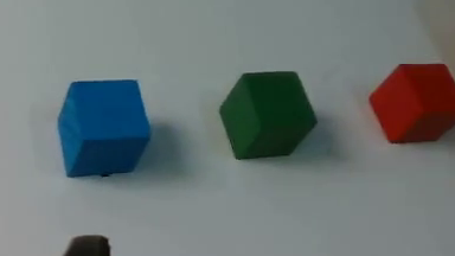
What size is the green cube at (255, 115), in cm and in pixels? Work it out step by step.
Physical size ≈ 7.3 cm
Edge pixels: (222, 118), (313, 110)
Size in pixels = √((313 - 222)² + (118 - 110)²) = 91 px
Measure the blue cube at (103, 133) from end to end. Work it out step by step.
Physical size ≈ 6.8 cm
Edge pixels: (101, 81), (106, 174)
Size in pixels = √((106 - 101)² + (174 - 81)²) = 93 px
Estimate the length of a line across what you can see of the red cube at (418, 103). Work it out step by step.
Physical size ≈ 7.4 cm
Edge pixels: (399, 65), (436, 139)
Size in pixels = √((436 - 399)² + (139 - 65)²) = 83 px
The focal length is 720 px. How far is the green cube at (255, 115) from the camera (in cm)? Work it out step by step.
Distance from the camera = focal length · physical size / size in pixels = 720 · 7.3 / 91 = 57.8 cm
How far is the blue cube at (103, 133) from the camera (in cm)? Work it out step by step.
Distance from the camera = focal length · physical size / size in pixels = 720 · 6.8 / 93 = 52.6 cm
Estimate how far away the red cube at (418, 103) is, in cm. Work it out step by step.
Distance from the camera = focal length · physical size / size in pixels = 720 · 7.4 / 83 = 64.2 cm
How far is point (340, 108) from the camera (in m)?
0.633
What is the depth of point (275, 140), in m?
0.552
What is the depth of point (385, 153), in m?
0.615
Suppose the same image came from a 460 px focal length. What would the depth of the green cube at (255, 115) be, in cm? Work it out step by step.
Distance from the camera = focal length · physical size / size in pixels = 460 · 7.3 / 91 = 36.9 cm
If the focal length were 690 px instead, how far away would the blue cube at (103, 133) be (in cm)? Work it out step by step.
Distance from the camera = focal length · physical size / size in pixels = 690 · 6.8 / 93 = 50.5 cm
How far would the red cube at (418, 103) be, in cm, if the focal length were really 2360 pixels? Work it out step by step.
Distance from the camera = focal length · physical size / size in pixels = 2360 · 7.4 / 83 = 210.4 cm
